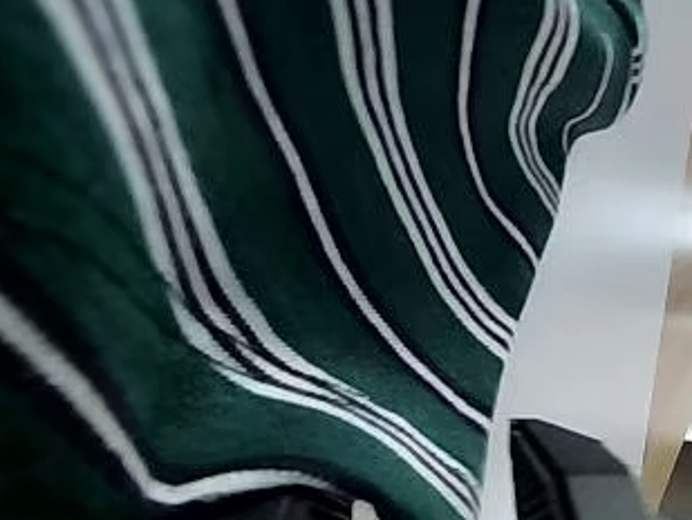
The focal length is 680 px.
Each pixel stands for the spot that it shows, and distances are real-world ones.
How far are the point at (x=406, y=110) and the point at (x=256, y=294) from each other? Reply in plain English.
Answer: From the point at (x=406, y=110) to the point at (x=256, y=294) it is 0.035 m.
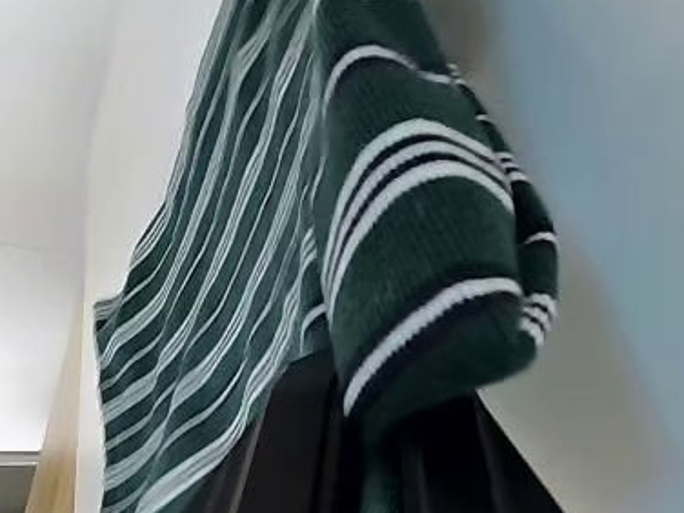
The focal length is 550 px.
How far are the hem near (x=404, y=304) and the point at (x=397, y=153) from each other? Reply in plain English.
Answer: From the hem near (x=404, y=304) to the point at (x=397, y=153) it is 0.023 m.
